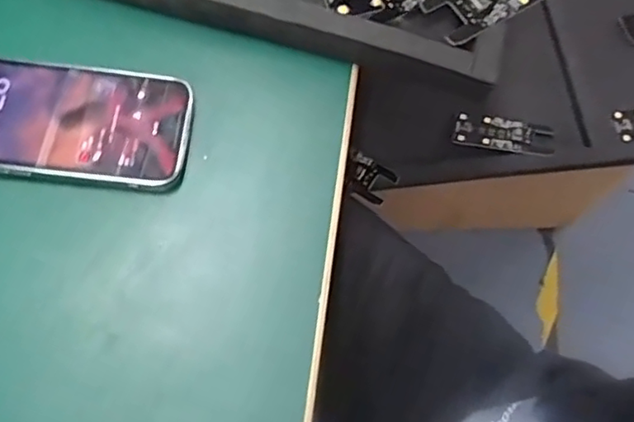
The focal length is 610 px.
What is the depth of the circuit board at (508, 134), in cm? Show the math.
Endpoints: (453, 127), (553, 144)
Real span ≈ 10.7 cm
Apparent span = √((553 - 453)² + (144 - 127)²) = 101 px
Distance from the camera = focal length × real span / apparent span = 610 × 10.7 / 101 = 64.6 cm
